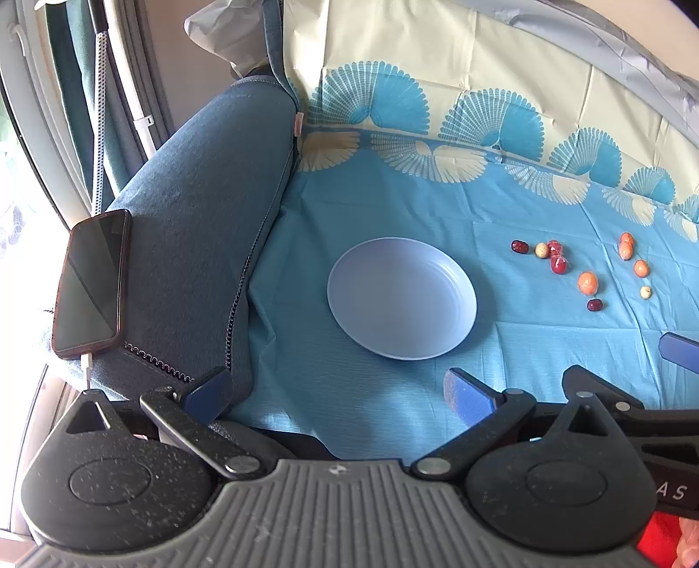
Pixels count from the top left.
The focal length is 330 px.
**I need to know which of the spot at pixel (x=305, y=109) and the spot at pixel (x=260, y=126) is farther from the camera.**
The spot at pixel (x=305, y=109).

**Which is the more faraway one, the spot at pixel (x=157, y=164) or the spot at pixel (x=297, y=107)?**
The spot at pixel (x=297, y=107).

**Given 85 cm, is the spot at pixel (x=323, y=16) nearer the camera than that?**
Yes.

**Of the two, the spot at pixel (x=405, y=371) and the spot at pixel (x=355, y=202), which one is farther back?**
The spot at pixel (x=355, y=202).

